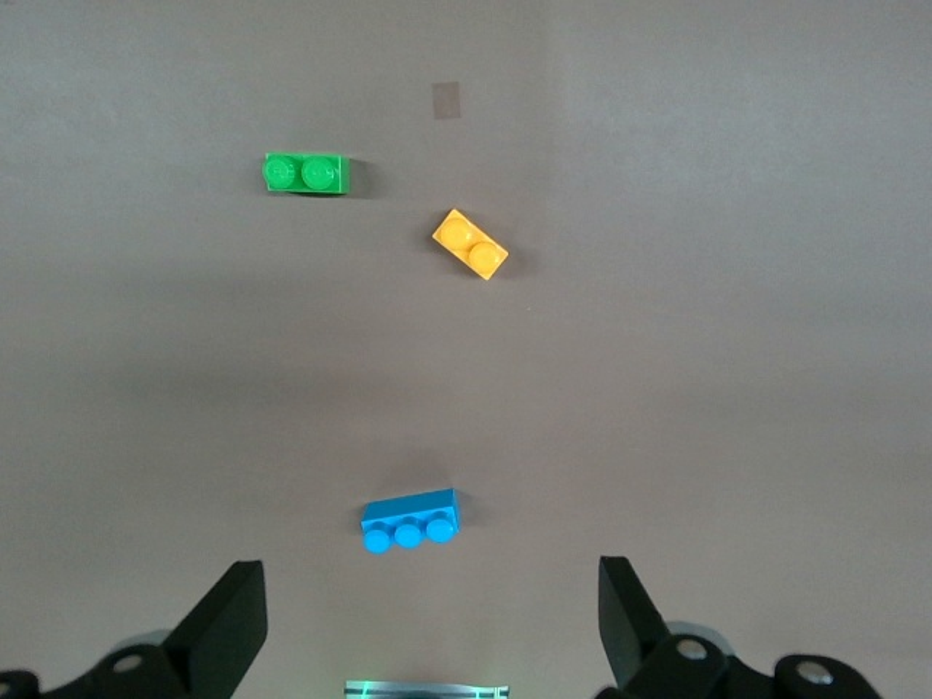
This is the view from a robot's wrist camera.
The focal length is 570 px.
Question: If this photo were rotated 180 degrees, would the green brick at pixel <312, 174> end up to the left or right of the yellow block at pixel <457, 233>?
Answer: right

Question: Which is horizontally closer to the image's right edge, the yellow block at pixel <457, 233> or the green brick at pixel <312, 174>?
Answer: the yellow block

